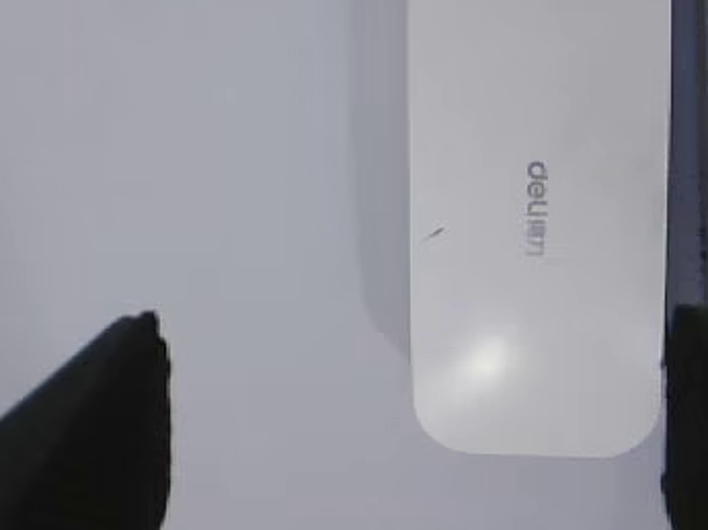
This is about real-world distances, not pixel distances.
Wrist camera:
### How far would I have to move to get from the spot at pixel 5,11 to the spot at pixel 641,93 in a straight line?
0.170 m

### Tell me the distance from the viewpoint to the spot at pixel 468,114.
0.227 m

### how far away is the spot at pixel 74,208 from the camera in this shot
0.285 m

